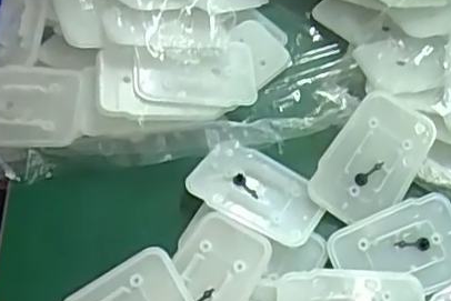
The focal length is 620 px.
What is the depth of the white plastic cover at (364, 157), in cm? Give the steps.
Edge pixels: (408, 107), (336, 217)
Real size ≈ 6.8 cm
Size in the image = √((408 − 336)² + (217 − 107)²) = 131 px
Depth = focal length × real size ÷ size in the image = 620 × 6.8 ÷ 131 = 32.2 cm
